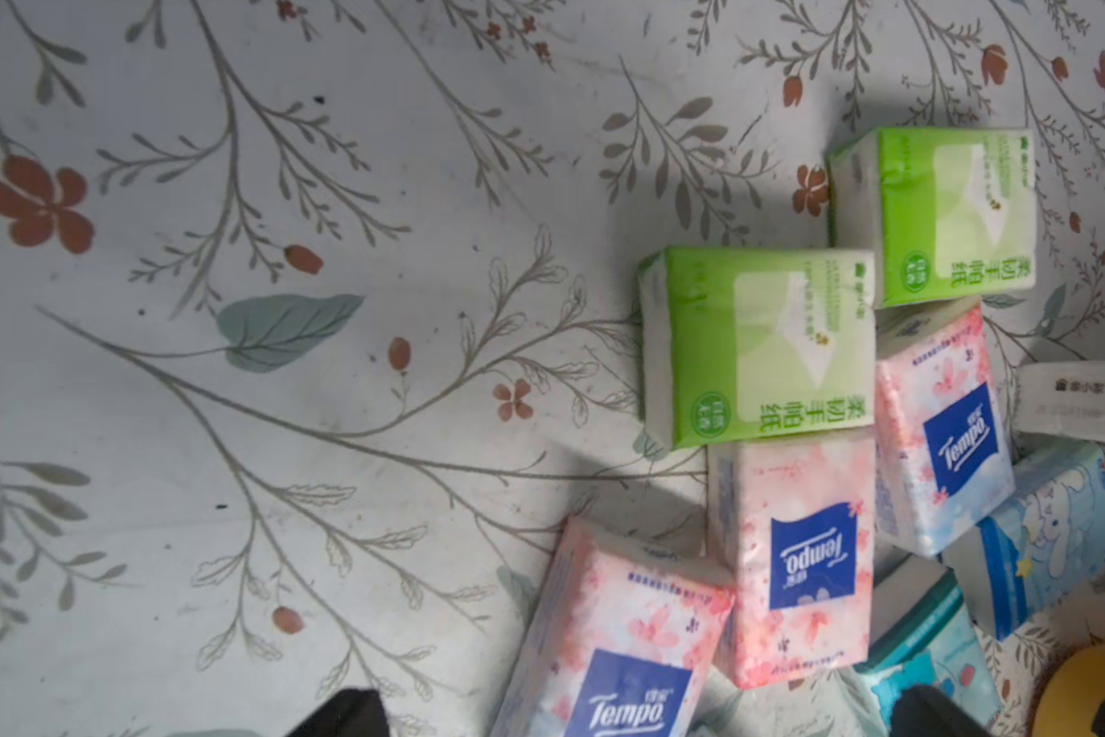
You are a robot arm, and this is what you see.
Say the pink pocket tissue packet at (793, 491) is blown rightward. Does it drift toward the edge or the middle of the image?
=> The edge.
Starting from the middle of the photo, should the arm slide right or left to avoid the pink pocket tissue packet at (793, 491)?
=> Left.
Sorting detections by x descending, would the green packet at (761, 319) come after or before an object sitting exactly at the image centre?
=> Before.
